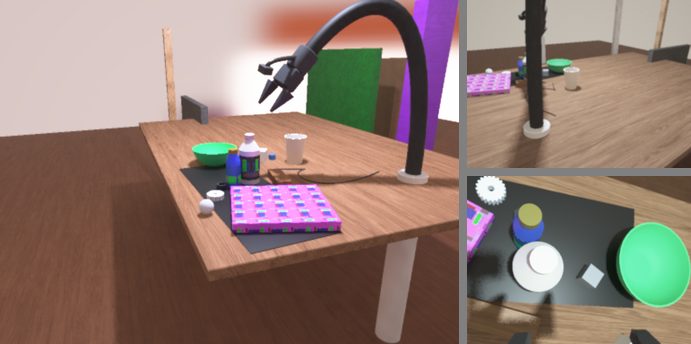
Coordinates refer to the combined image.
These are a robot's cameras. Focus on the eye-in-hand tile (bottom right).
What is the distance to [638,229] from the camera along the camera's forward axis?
0.375m

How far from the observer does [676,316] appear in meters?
0.429

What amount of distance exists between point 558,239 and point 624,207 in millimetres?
185

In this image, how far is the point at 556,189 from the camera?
0.382 metres

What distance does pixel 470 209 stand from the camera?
0.290 m

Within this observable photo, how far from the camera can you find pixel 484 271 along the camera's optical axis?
30.1cm

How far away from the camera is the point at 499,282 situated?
0.306 metres

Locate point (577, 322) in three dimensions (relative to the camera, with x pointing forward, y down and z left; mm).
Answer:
(343, 127, 5)

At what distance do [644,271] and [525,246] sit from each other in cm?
29.4

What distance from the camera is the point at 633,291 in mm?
376

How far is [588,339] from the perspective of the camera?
1.131ft

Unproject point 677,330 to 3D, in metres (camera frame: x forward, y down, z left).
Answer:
(0.422, 0.169, -0.233)
